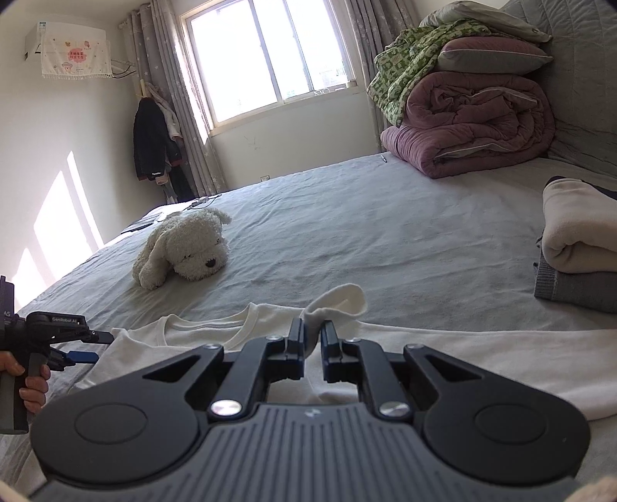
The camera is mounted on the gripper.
Check whether point column 139, row 214 lies at a greater depth than the bed @ column 347, row 215.
Yes
Compute the depth of point column 110, row 310 in camera coordinates. In cm, please.
46.9 cm
Tell me how far it is between the bed @ column 347, row 215 and point column 71, row 306. In cm, please.
76.4 cm
distance from camera to point column 71, row 306? In cm, please.
57.1 cm
Report the depth value at point column 466, row 318. In cm, please.
24.2 cm
How long would a straight line from point column 466, row 318 to point column 508, row 252 be? In cm, please.
13.8 cm
Is point column 452, row 94 less than 49 cm from the camera?
No
